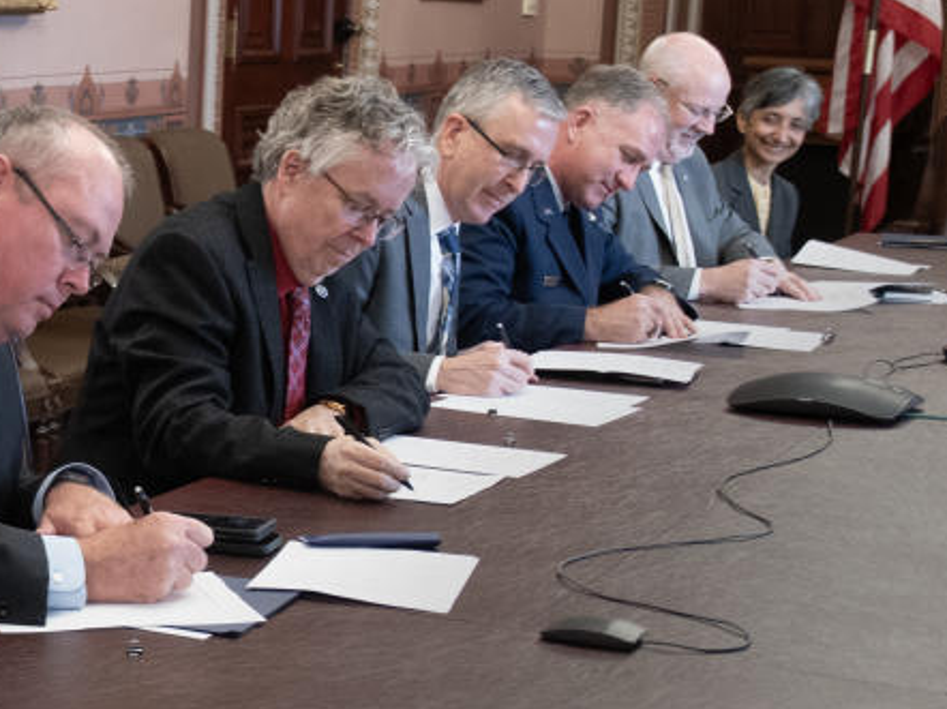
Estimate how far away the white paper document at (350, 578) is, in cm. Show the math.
Opposite edges: (269, 560), (466, 586)
Real size across the line of sight ≈ 24.3 cm
Apparent size = √((466 − 269)² + (586 − 560)²) = 199 px
Focal length ≈ 1950 px
Depth = focal length × real size / apparent size = 1950 × 24.3 / 199 = 238.1 cm
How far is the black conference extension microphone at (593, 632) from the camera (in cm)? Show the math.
Opposite edges: (542, 628), (645, 638)
Real size across the line of sight ≈ 11.4 cm
Apparent size = √((645 − 542)² + (638 − 628)²) = 103 px
Depth = focal length × real size / apparent size = 1950 × 11.4 / 103 = 215.8 cm
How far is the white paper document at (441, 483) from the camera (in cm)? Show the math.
Opposite edges: (408, 472), (501, 482)
Real size across the line of sight ≈ 13.9 cm
Apparent size = √((501 − 408)² + (482 − 472)²) = 94 px
Depth = focal length × real size / apparent size = 1950 × 13.9 / 94 = 288.4 cm
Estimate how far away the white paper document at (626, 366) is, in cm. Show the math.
Opposite edges: (531, 360), (698, 374)
Real size across the line of sight ≈ 33.9 cm
Apparent size = √((698 − 531)² + (374 − 360)²) = 168 px
Depth = focal length × real size / apparent size = 1950 × 33.9 / 168 = 393.5 cm
